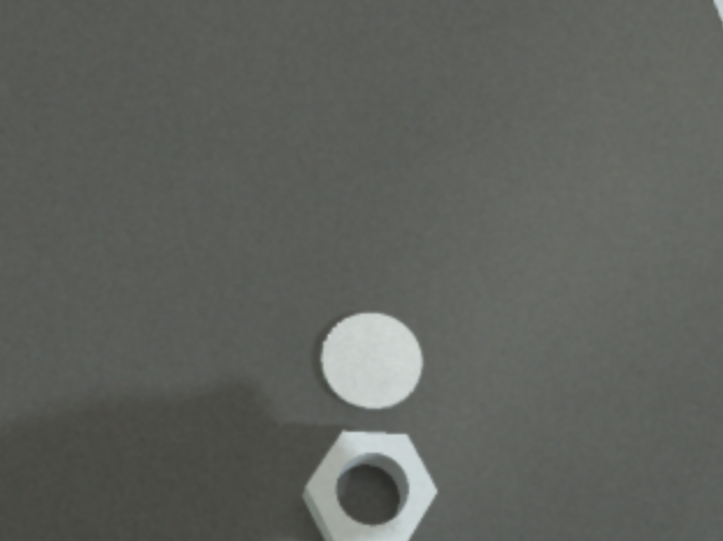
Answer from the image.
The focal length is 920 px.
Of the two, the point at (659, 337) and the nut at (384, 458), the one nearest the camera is the nut at (384, 458).
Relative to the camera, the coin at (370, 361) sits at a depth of 17.2 cm.
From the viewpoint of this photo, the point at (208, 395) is 16.9 cm away.
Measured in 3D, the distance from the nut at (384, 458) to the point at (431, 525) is 1.6 cm.
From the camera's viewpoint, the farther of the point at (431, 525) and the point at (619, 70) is the point at (619, 70).
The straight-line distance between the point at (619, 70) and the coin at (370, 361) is 9.3 cm.
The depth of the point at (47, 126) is 18.6 cm.
